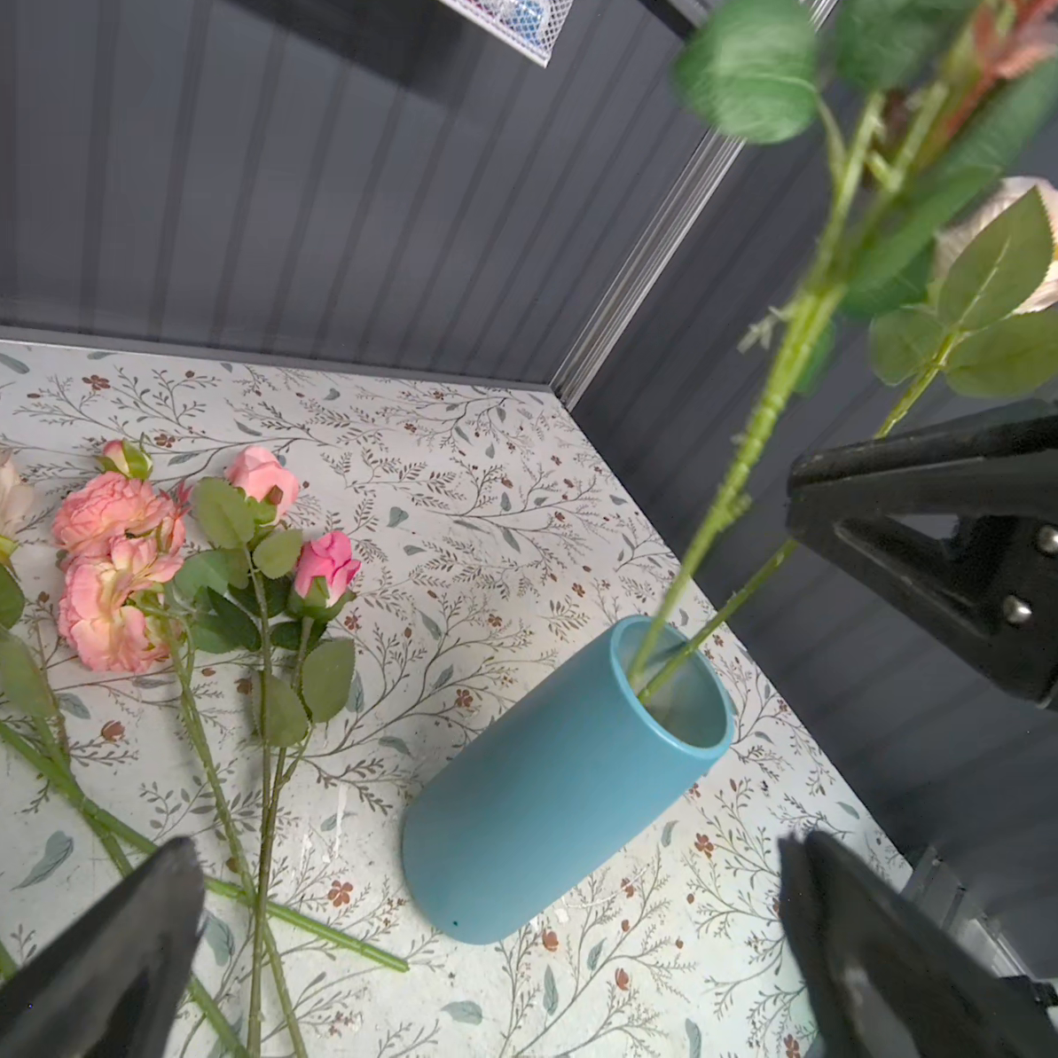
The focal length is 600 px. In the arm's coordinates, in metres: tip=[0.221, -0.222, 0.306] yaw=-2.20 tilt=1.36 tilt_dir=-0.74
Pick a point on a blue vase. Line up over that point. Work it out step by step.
Blue vase: pixel (575, 771)
Spot straight below the gripper: below the image
Offset right in the image ≈ 0.106 m
Offset up in the image ≈ 0.101 m
Image right, in the arm's axes = (cos(yaw), sin(yaw)) = (cos(-2.20), sin(-2.20)) = (-0.589, -0.808)
Image up, in the arm's axes = (-sin(yaw), cos(yaw)) = (0.808, -0.589)
Move = offset right × image right + offset up × image up = 0.106 × (-0.589, -0.808) + 0.101 × (0.808, -0.589) = (0.019, -0.145) m
New position = tip + move = (0.221, -0.222) + (0.019, -0.145) = (0.240, -0.367) m
Distance to move = √(0.019² + (-0.145)²) = 0.146 m
Lined up already (within 0.02 m)? 0.146 ≥ 0.02, so no
